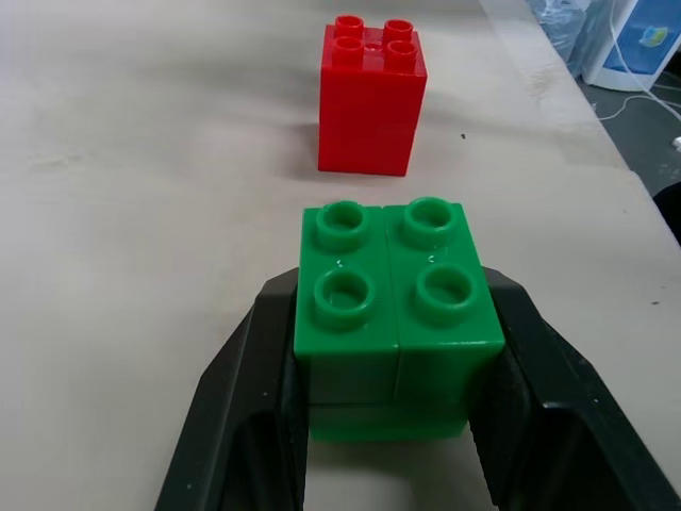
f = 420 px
**Question:** Camera-to-green cube range?
A: 31.1 cm
B: 6.9 cm
C: 11.4 cm
D: 18.8 cm
**Answer:** B

**Question:** Would you say the green cube is wider than 1.7 cm?
A: No
B: Yes
**Answer:** B

